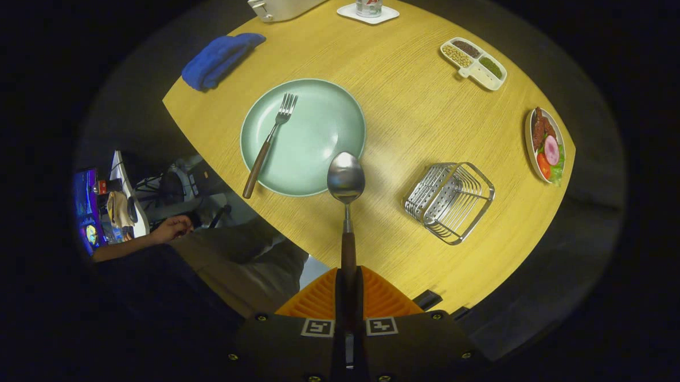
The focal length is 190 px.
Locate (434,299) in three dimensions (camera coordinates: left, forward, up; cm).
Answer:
(-19.1, 28.8, -25.5)

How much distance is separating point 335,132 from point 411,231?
8.71 inches

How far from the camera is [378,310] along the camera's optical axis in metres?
0.079

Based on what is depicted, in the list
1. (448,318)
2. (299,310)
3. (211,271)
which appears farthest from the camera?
(211,271)

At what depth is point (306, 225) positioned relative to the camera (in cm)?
30.5

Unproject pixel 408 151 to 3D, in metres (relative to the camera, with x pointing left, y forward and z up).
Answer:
(-0.107, 0.277, 0.072)

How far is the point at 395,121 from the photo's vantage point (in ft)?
0.895

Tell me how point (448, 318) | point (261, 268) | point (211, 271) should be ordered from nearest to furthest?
point (448, 318), point (211, 271), point (261, 268)

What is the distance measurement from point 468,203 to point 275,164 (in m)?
0.337

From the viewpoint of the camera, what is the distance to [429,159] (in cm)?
27.5

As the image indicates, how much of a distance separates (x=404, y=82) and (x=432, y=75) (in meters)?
0.065

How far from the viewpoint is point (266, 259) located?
445 mm

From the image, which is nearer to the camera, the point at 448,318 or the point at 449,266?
the point at 448,318

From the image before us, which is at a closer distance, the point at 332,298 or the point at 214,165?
the point at 332,298

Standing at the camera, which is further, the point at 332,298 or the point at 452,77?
the point at 452,77

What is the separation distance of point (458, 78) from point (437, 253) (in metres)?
0.395

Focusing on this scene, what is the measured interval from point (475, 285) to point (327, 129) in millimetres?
471

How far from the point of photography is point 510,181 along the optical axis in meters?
0.258

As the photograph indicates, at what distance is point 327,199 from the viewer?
297mm

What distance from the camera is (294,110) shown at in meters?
0.275

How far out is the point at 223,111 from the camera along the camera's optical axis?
0.953ft

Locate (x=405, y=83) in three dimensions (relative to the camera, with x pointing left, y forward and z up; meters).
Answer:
(-0.110, 0.262, 0.217)
